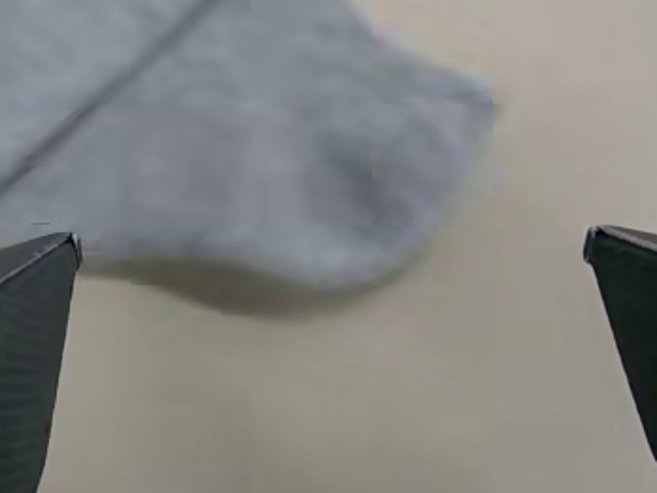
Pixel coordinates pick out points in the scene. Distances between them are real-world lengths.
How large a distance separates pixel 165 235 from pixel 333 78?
2.21 inches

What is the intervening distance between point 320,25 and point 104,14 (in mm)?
58

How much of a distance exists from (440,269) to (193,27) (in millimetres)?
92

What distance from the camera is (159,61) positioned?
185mm

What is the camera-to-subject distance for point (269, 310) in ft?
0.500

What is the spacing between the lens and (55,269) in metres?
0.086

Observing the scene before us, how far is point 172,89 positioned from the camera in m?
0.181

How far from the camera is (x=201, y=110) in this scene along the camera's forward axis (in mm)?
177

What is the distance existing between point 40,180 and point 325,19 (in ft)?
0.270

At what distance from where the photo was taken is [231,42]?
0.187 metres

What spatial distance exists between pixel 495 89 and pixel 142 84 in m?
0.085

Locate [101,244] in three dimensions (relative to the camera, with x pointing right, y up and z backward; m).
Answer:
(-0.051, 0.000, -0.163)

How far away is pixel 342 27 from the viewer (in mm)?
188

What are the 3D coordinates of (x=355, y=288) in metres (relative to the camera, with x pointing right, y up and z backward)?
(0.005, -0.008, -0.153)

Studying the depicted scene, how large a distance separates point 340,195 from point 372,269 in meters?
0.019

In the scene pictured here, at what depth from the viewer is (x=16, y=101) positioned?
0.591ft

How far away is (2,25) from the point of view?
0.192 m

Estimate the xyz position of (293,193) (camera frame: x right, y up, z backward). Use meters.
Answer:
(-0.008, 0.012, -0.165)
